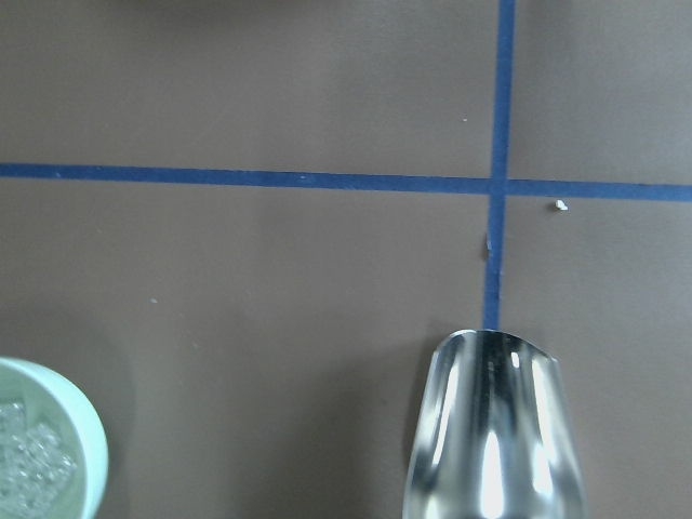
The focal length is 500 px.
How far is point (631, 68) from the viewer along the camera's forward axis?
12.19 inches

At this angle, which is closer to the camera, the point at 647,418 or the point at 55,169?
the point at 647,418

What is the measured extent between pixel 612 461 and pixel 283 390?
20.6 cm

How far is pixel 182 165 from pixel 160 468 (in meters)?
0.20

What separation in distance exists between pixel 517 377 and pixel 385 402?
8.1cm

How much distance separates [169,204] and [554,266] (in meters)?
0.25

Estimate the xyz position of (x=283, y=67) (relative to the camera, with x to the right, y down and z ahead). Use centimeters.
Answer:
(-4.1, -12.4, 32.6)

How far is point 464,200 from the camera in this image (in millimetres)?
314

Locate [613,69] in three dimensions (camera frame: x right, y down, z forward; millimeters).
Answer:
(166, -117, 310)

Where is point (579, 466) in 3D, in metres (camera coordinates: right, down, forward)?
(0.138, 0.125, 0.298)

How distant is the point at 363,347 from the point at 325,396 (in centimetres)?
3.9

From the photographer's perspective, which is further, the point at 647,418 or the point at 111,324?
the point at 111,324

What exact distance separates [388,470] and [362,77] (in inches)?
9.85

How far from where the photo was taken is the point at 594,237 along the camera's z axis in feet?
1.01

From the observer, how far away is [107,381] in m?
0.33

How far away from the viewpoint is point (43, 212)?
33.4 cm

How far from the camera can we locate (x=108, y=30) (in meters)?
0.34

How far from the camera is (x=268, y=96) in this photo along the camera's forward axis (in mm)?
326

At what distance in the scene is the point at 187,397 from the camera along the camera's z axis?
323mm

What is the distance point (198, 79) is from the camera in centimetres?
33.0
